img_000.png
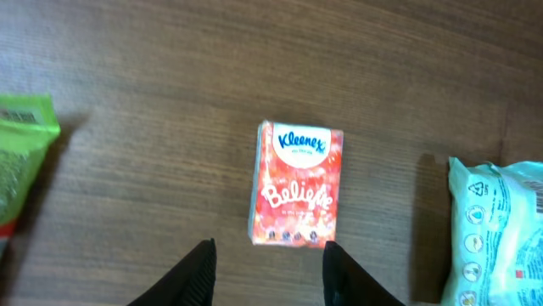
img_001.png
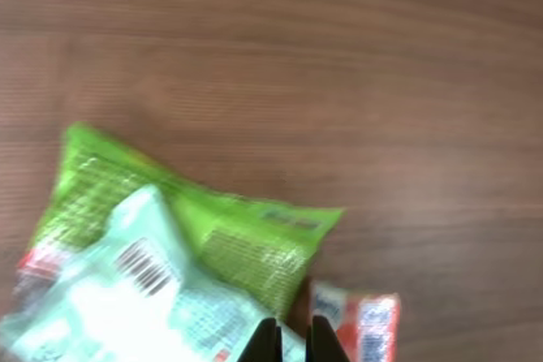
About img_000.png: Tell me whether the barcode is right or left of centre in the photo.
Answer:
right
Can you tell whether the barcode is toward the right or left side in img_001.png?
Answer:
left
